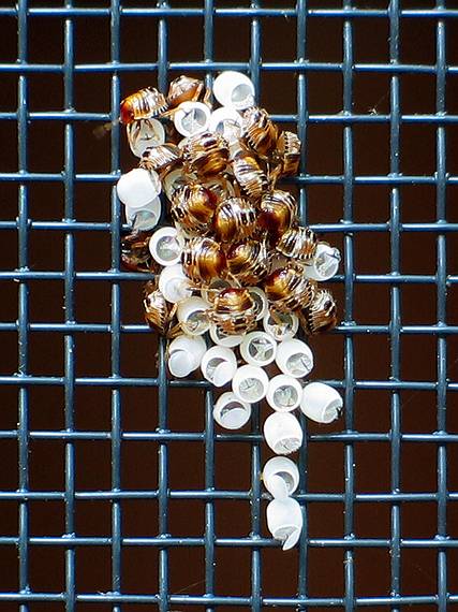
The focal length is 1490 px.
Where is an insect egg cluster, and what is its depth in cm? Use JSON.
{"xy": [230, 264], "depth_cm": 4.4}
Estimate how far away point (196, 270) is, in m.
0.044
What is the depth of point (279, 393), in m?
0.045
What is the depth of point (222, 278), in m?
0.045
